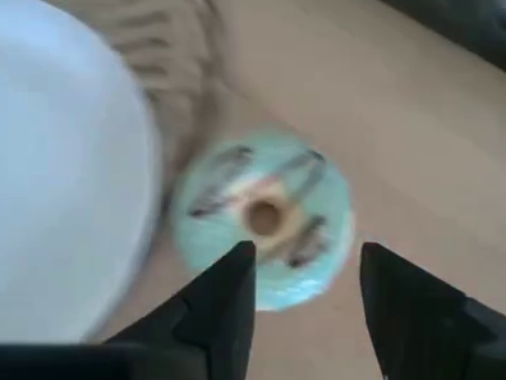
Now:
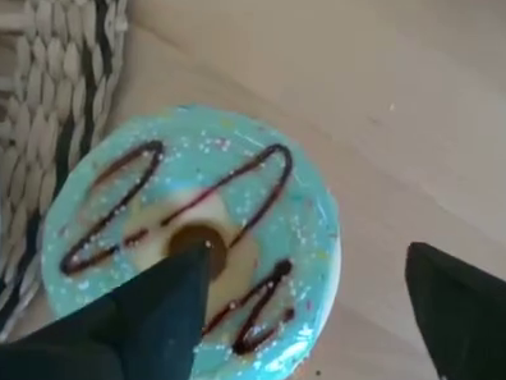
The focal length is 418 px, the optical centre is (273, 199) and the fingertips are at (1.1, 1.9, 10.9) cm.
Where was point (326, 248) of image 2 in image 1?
[343, 209]
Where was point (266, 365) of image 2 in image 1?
[307, 280]
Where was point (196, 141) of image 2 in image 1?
[269, 147]
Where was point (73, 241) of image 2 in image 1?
[195, 196]
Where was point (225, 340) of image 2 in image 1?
[283, 258]
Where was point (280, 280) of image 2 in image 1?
[317, 227]
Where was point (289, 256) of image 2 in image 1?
[322, 214]
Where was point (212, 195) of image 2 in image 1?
[279, 177]
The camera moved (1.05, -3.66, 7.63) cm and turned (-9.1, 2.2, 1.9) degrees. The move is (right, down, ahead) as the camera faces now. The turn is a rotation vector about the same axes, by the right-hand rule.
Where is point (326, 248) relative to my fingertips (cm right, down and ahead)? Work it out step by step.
Same point in image 1: (343, 209)
Lens distortion: small
With the camera's turn undone = (343, 209) rotated by (9.1, -2.2, -1.9) degrees = (326, 140)
Parallax in y = 140 - 248 = -108 px
Pixels from centre = 140 - 199 = -59 px
Depth = (focal length · move down - pixels from centre · move ahead) / parallax = (418 · (-3.66) - (-59) · 7.63) / (-108) = (-1529.88 - (-450.17)) / (-108) = -1079.71 / (-108) = 10.0 cm
Right of the camera = (x - centre x) · depth / focal length = (326 - 273) · 10.0 / 418 = 1.3 cm
Down from the camera = (y - centre y) · depth / focal length = (248 - 199) · 10.0 / 418 = 1.2 cm
From the fingertips = (right, down, depth) - fingertips = (1.3, 1.2, 10.0) - (1.1, 1.9, 10.9) = (0.2, -0.7, -0.9) cm
Would closing now pinch that exact spot? yes
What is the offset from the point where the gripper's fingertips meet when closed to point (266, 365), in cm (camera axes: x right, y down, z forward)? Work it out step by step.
Same point in image 1: (307, 280)
Lens distortion: small
With the camera's turn undone = (307, 280) rotated by (9.1, -2.2, -1.9) degrees = (292, 212)
Parallax in y = 212 - 365 = -153 px
Pixels from centre = 212 - 199 = 13 px
Depth = (focal length · move down - pixels from centre · move ahead) / parallax = (418 · (-3.66) - 13 · 7.63) / (-153) = (-1529.88 - 99.19) / (-153) = -1629.07 / (-153) = 10.6 cm
Right of the camera = (x - centre x) · depth / focal length = (266 - 273) · 10.6 / 418 = -0.2 cm
Down from the camera = (y - centre y) · depth / focal length = (365 - 199) · 10.6 / 418 = 4.2 cm
From the fingertips = (right, down, depth) - fingertips = (-0.2, 4.2, 10.6) - (1.1, 1.9, 10.9) = (-1.3, 2.3, -0.3) cm
Would closing now pinch that exact spot? no
